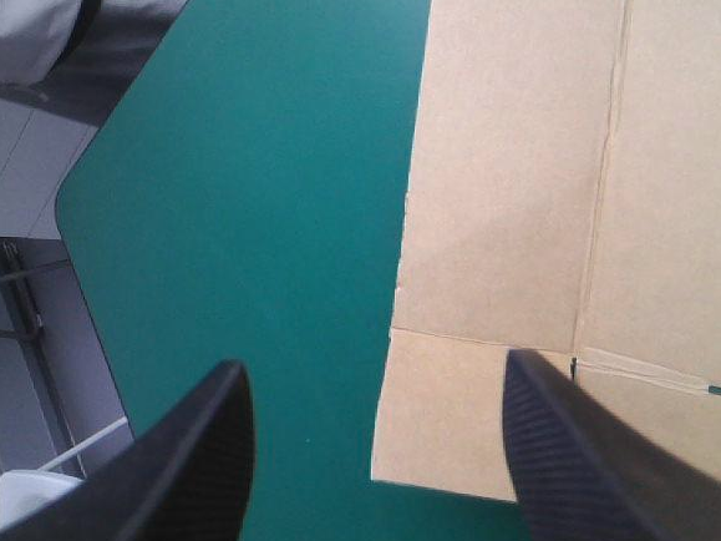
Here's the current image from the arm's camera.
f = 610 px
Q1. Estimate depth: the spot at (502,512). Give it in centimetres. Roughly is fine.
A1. 34

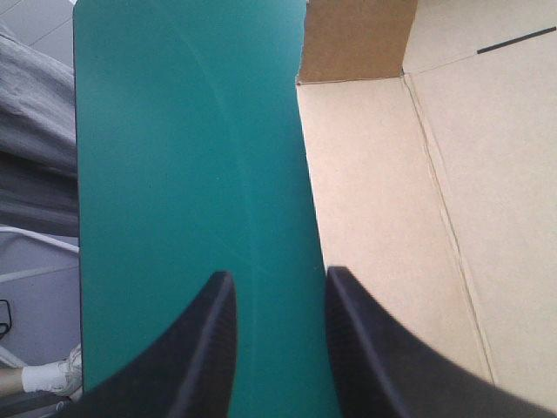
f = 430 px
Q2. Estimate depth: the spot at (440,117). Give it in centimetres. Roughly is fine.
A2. 36

